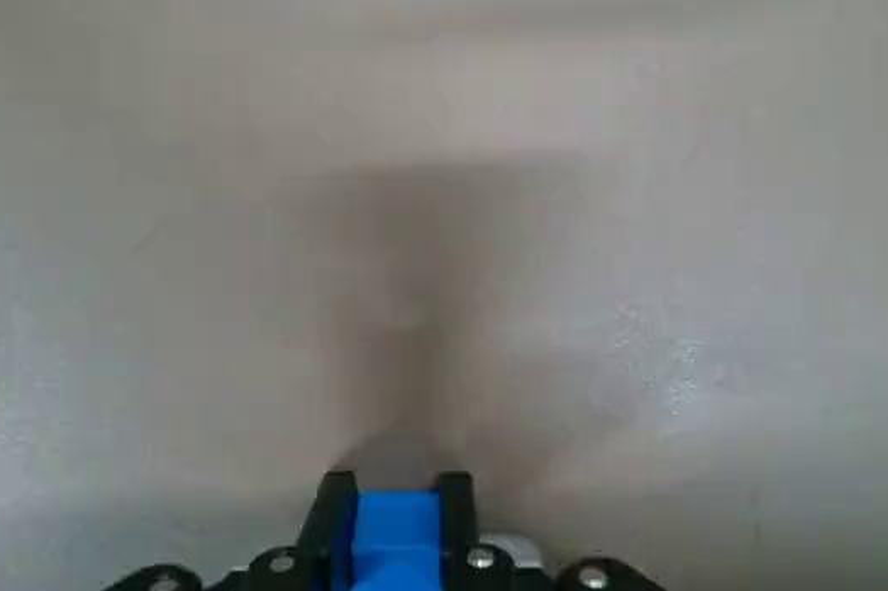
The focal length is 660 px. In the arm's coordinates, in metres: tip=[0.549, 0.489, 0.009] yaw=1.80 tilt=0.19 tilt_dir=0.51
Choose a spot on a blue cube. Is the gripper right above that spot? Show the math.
Blue cube: pixel (392, 552)
Where the gripper would land: (405, 500)
Gap right in the picture ≈ -0.002 m
Gap up in the picture ≈ 0.007 m (measured in the arm's xy plane; from this camera angle, the point appears below the landing spot)
Picture right, in the arm's axes = (cos(yaw), sin(yaw)) = (cos(1.80), sin(1.80)) = (-0.227, 0.974)
Picture up, in the arm's axes = (-sin(yaw), cos(yaw)) = (-0.974, -0.227)
Move = gap right × picture right + gap up × picture up = -0.002 × (-0.227, 0.974) + 0.007 × (-0.974, -0.227) = (-0.006, -0.004) m
New position = tip + move = (0.549, 0.489) + (-0.006, -0.004) = (0.543, 0.485) m
Distance to move = √((-0.006)² + (-0.004)²) = 0.007 m
Lined up (within 0.02 m)? 0.007 < 0.02, so yes
